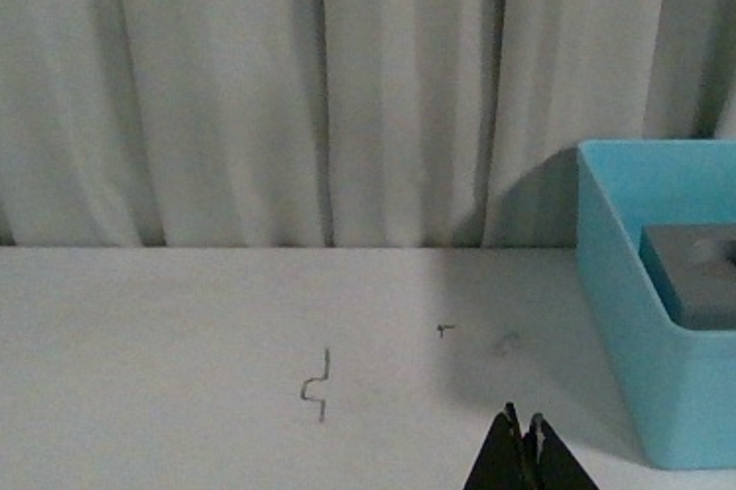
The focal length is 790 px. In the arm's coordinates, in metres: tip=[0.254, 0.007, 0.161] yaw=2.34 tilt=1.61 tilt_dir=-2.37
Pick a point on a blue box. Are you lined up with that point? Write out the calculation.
Blue box: pixel (719, 400)
Going straight down, the gripper lands: below the picture
Gap right in the picture: about 0.149 m
Gap up in the picture: about 0.245 m
Picture right, in the arm's axes = (cos(yaw), sin(yaw)) = (cos(2.34), sin(2.34)) = (-0.696, 0.718)
Picture up, in the arm's axes = (-sin(yaw), cos(yaw)) = (-0.718, -0.696)
Move = gap right * picture right + gap up * picture up = 0.149 * (-0.696, 0.718) + 0.245 * (-0.718, -0.696) = (-0.280, -0.064) m
New position = tip + move = (0.254, 0.007) + (-0.280, -0.064) = (-0.026, -0.057) m
Length of the move = sqrt((-0.280)^2 + (-0.064)^2) = 0.287 m
Lined up (within 0.02 m)? 0.287 >= 0.02, so no
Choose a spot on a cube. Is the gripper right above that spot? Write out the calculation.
Cube: pixel (719, 274)
Going straight down, the gripper lands: below the picture
Gap right in the picture: about 0.176 m
Gap up in the picture: about 0.338 m
Picture right, in the arm's axes = (cos(yaw), sin(yaw)) = (cos(2.34), sin(2.34)) = (-0.696, 0.718)
Picture up, in the arm's axes = (-sin(yaw), cos(yaw)) = (-0.718, -0.696)
Move = gap right * picture right + gap up * picture up = 0.176 * (-0.696, 0.718) + 0.338 * (-0.718, -0.696) = (-0.365, -0.109) m
New position = tip + move = (0.254, 0.007) + (-0.365, -0.109) = (-0.111, -0.102) m
Length of the move = sqrt((-0.365)^2 + (-0.109)^2) = 0.381 m
Lined up (within 0.02 m)? 0.381 >= 0.02, so no
